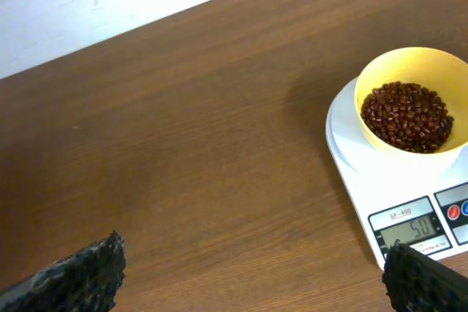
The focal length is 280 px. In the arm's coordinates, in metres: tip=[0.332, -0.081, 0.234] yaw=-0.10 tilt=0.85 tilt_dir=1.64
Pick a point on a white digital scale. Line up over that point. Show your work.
White digital scale: at (446, 209)
Going straight down, the gripper lands at: (298, 265)
Error right in the picture ≈ 0.156 m
Error up in the picture ≈ 0.054 m
Picture right, in the arm's axes = (cos(yaw), sin(yaw)) = (cos(-0.10), sin(-0.10)) = (0.995, -0.100)
Picture up, in the arm's axes = (-sin(yaw), cos(yaw)) = (0.100, 0.995)
Move = error right · picture right + error up · picture up = 0.156 · (0.995, -0.100) + 0.054 · (0.100, 0.995) = (0.161, 0.038) m
Goal = tip + move = (0.332, -0.081) + (0.161, 0.038) = (0.493, -0.043) m
Distance to move = √(0.161² + 0.038²) = 0.165 m
Lined up already (within 0.02 m)? 0.165 ≥ 0.02, so no
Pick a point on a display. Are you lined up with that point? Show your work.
Display: at (416, 230)
Going straight down, the gripper lands at: (298, 265)
Error right in the picture ≈ 0.123 m
Error up in the picture ≈ 0.033 m
Picture right, in the arm's axes = (cos(yaw), sin(yaw)) = (cos(-0.10), sin(-0.10)) = (0.995, -0.100)
Picture up, in the arm's axes = (-sin(yaw), cos(yaw)) = (0.100, 0.995)
Move = error right · picture right + error up · picture up = 0.123 · (0.995, -0.100) + 0.033 · (0.100, 0.995) = (0.126, 0.021) m
Goal = tip + move = (0.332, -0.081) + (0.126, 0.021) = (0.458, -0.060) m
Distance to move = √(0.126² + 0.021²) = 0.128 m
Lined up (within 0.02 m)? 0.128 ≥ 0.02, so no
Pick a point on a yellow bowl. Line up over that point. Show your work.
Yellow bowl: at (425, 66)
Going straight down, the gripper lands at: (298, 265)
Error right in the picture ≈ 0.147 m
Error up in the picture ≈ 0.197 m
Picture right, in the arm's axes = (cos(yaw), sin(yaw)) = (cos(-0.10), sin(-0.10)) = (0.995, -0.100)
Picture up, in the arm's axes = (-sin(yaw), cos(yaw)) = (0.100, 0.995)
Move = error right · picture right + error up · picture up = 0.147 · (0.995, -0.100) + 0.197 · (0.100, 0.995) = (0.166, 0.181) m
Goal = tip + move = (0.332, -0.081) + (0.166, 0.181) = (0.498, 0.100) m
Distance to move = √(0.166² + 0.181²) = 0.246 m
Lined up already (within 0.02 m)? 0.246 ≥ 0.02, so no
